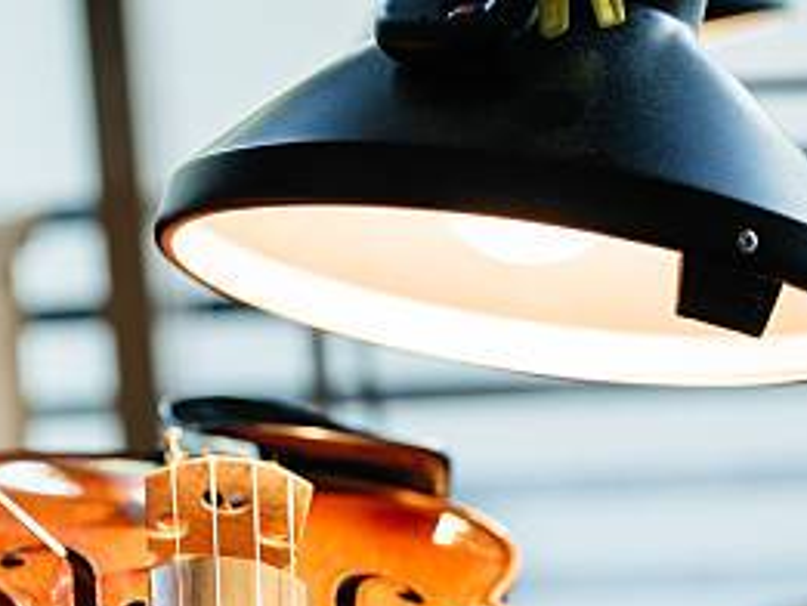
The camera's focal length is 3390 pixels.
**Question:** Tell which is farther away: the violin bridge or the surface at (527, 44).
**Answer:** the violin bridge

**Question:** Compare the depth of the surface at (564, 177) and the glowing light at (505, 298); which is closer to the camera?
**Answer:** the surface at (564, 177)

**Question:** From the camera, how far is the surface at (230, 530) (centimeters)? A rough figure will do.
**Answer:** 97 centimeters

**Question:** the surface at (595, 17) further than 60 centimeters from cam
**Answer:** yes

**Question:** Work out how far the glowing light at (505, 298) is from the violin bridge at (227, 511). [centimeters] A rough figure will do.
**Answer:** 11 centimeters

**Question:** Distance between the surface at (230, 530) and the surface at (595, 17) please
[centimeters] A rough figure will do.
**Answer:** 20 centimeters

